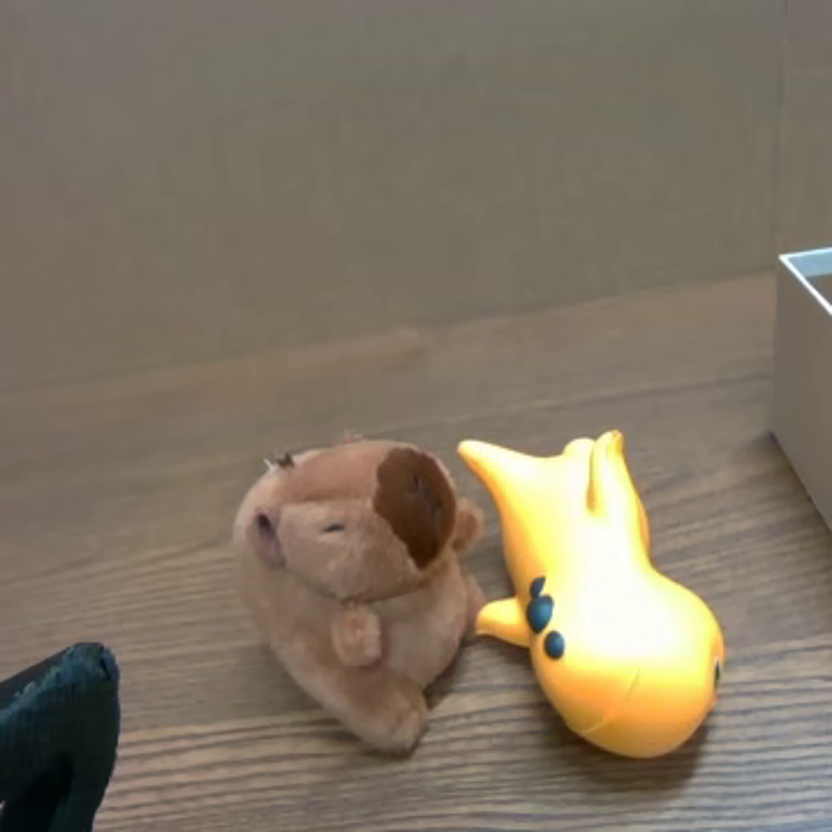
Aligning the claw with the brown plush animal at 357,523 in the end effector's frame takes 4 centimetres to the left and 7 centimetres down.
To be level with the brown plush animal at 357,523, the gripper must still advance 13 centimetres.
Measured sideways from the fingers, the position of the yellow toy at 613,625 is 4 centimetres to the right.
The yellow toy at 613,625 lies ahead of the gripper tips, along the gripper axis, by 11 centimetres.
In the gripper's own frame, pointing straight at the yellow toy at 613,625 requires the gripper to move down.
